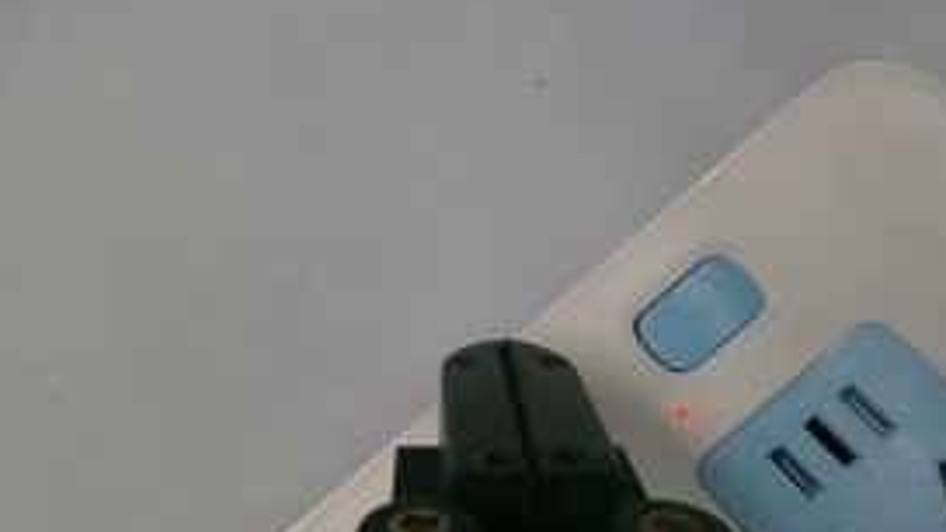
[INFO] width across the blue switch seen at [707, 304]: 1.1 centimetres
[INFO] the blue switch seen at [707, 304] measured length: 1.8 centimetres
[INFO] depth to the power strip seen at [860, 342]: 10.5 centimetres
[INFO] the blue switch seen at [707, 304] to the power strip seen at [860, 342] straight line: 2.1 centimetres
